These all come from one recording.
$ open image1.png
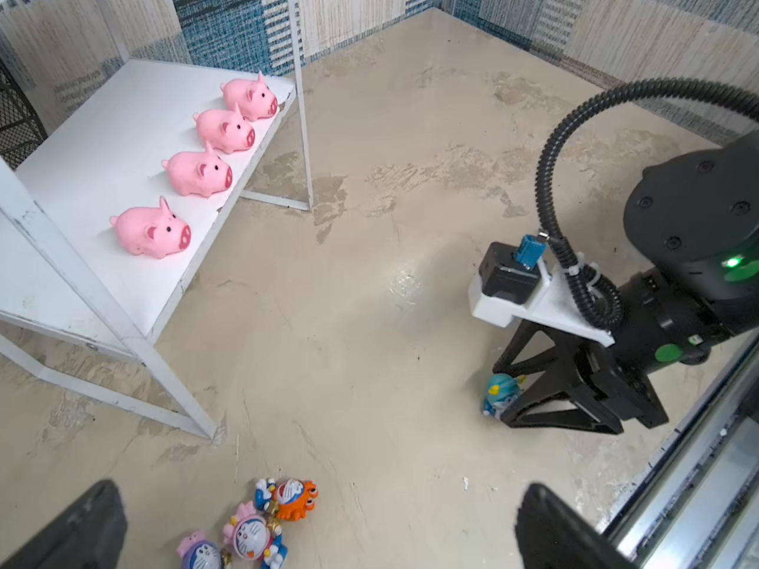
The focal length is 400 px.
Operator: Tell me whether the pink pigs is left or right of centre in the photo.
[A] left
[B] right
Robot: A
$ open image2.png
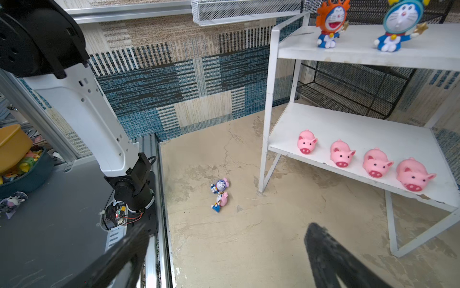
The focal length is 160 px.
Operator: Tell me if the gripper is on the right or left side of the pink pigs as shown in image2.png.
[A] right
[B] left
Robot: B
